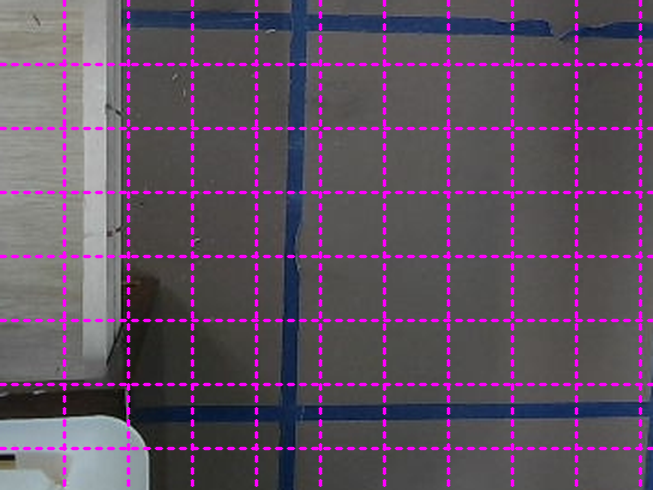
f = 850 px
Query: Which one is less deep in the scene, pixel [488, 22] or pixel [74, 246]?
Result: Pixel [74, 246]
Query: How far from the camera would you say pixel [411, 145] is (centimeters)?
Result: 51.9 cm
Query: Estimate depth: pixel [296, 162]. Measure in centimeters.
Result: 51.0 cm
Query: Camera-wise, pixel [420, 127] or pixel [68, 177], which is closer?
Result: Pixel [68, 177]
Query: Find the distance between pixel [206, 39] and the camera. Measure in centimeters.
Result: 49.1 cm
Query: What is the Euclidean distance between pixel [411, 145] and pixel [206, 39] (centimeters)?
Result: 13.8 cm
